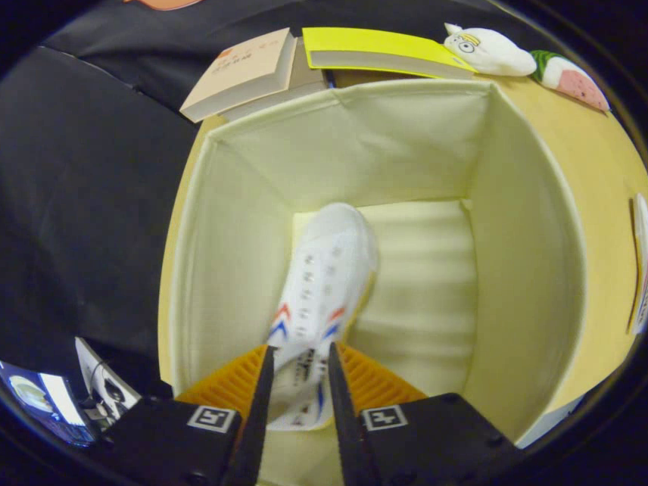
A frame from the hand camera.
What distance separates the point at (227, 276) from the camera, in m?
Approx. 0.153 m.
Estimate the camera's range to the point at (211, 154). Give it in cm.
Approx. 13.6 cm.
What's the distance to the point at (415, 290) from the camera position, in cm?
Approx. 20.7 cm.
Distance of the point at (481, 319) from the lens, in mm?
Approx. 164 mm.
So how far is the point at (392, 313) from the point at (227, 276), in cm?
Approx. 14.8 cm.
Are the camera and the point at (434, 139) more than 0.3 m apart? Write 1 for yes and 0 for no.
0
